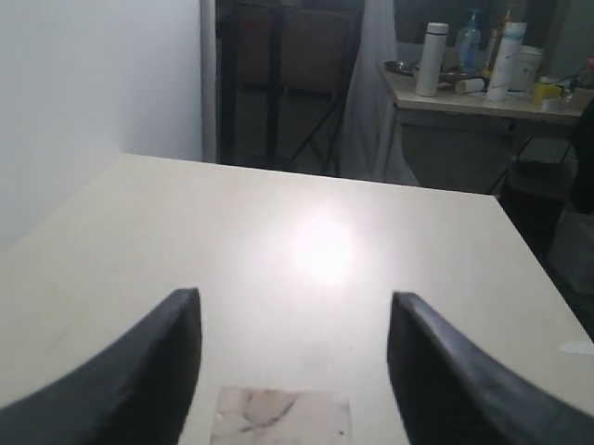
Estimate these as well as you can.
Say whether point (103, 37) sits closer to the lens than the smallest cube at (281, 415) does. Reply YES or NO. NO
Depth estimate for point (63, 144), please. Tell me briefly. The z-distance from the camera to point (63, 144) is 26.3 inches.
Checking: how far is point (380, 82) from my camera right now? Tell me briefly. Along the camera's viewing axis, point (380, 82) is 77.5 inches out.
Tell me the distance from the viewpoint to point (66, 245). Tell me briefly. Point (66, 245) lies at roughly 23.2 inches from the camera.
Depth of point (97, 34) from the viewer? Tell me briefly. From where the picture was taken, point (97, 34) is about 28.9 inches away.
